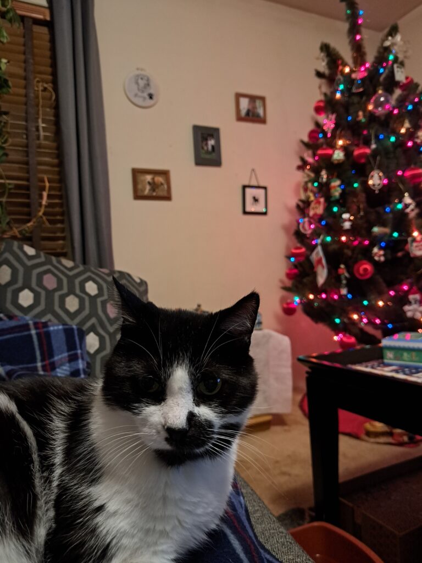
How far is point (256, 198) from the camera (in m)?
2.355
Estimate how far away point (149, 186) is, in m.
2.079
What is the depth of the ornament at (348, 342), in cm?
190.0
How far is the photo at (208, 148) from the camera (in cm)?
221.7
